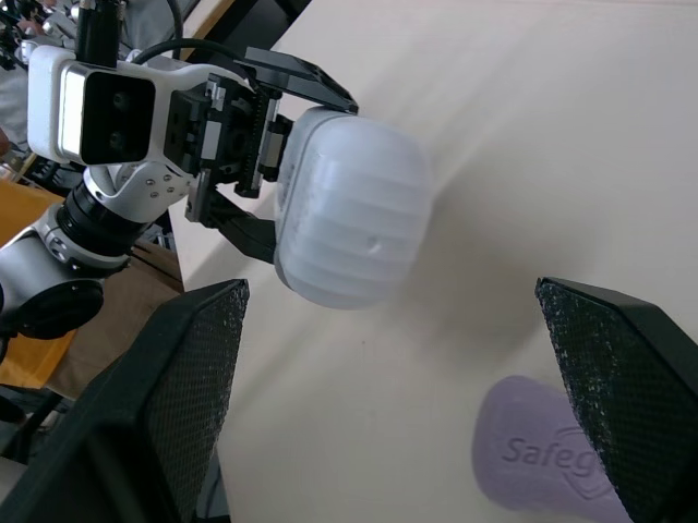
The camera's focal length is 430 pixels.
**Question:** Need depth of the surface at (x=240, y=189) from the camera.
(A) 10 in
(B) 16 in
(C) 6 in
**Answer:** A

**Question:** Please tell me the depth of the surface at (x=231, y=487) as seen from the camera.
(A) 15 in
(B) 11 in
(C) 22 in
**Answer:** B

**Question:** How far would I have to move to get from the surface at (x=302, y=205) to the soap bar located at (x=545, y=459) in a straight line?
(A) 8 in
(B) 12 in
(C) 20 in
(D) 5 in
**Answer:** D

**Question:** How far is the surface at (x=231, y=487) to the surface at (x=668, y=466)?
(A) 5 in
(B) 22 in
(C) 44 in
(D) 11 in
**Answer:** D

